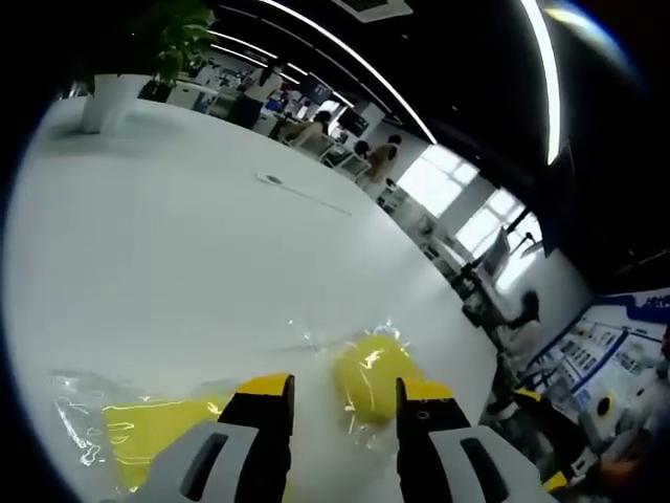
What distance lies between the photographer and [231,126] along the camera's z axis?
0.630 meters

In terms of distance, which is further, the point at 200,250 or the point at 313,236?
the point at 313,236

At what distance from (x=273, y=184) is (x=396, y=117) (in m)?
6.221

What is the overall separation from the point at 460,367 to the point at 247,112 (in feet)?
9.262

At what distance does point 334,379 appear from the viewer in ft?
0.597

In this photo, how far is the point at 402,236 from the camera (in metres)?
0.876

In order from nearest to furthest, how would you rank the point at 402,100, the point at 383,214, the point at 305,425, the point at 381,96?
1. the point at 305,425
2. the point at 383,214
3. the point at 402,100
4. the point at 381,96

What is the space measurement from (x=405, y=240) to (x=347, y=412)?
0.773 m

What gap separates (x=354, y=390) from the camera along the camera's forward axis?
0.154 meters

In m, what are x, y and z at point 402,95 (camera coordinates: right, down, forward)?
(1.149, -3.638, 3.324)

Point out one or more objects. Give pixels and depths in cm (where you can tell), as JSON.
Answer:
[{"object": "flatter yellow block", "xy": [157, 440]}, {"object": "white counter", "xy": [157, 241], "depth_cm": 15.2}, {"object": "round yellow block", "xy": [369, 368], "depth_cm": 16.0}]

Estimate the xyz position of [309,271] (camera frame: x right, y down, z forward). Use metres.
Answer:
(-0.047, -0.003, 0.282)

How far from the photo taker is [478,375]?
38.5cm

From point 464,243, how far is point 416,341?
4.727 meters

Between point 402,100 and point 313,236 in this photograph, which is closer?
point 313,236

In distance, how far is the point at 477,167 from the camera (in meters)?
4.078

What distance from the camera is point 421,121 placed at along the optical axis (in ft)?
12.997

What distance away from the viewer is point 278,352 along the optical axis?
0.554ft
